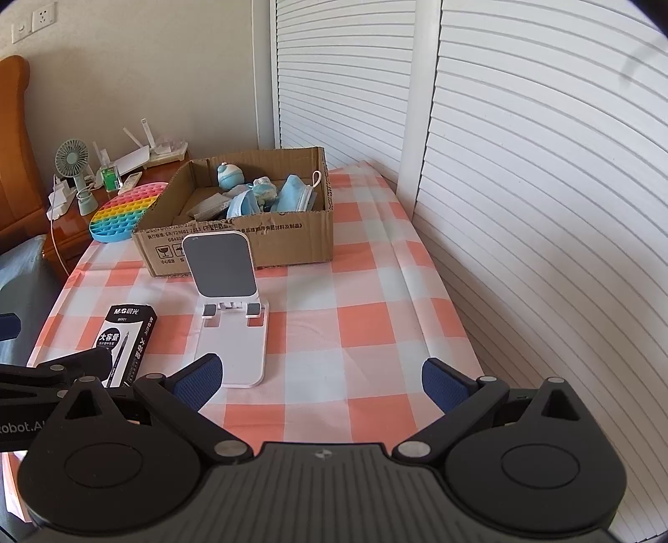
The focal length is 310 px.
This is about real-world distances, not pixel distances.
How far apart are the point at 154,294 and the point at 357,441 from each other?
0.997ft

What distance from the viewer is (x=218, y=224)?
0.337 m

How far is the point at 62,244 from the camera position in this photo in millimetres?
568

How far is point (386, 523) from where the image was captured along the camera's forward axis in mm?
38

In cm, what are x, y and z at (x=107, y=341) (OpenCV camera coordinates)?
(-23.8, 6.3, 28.3)

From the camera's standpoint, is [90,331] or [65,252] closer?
[90,331]

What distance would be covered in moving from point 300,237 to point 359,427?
21.9cm

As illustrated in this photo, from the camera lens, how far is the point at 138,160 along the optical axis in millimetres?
793

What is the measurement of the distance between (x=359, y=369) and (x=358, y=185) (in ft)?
1.239

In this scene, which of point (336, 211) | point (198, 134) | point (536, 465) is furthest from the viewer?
point (198, 134)

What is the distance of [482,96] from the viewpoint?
0.303 meters

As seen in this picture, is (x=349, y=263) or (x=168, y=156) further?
(x=168, y=156)

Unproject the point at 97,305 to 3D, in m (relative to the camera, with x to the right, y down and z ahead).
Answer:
(-0.311, 0.028, 0.350)

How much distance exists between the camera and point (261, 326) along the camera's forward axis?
320mm

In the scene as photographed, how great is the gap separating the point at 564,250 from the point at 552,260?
21 millimetres

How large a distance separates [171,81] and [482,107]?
0.964 meters

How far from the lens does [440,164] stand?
0.422 metres

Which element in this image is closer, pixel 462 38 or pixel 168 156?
pixel 462 38

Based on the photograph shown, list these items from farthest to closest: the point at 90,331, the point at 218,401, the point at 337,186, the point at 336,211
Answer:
the point at 337,186
the point at 336,211
the point at 90,331
the point at 218,401

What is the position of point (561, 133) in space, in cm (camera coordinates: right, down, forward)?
(25.7, -16.3, 23.0)

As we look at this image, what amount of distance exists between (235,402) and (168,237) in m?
0.210

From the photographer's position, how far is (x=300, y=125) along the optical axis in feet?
2.866

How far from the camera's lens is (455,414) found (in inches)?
2.66
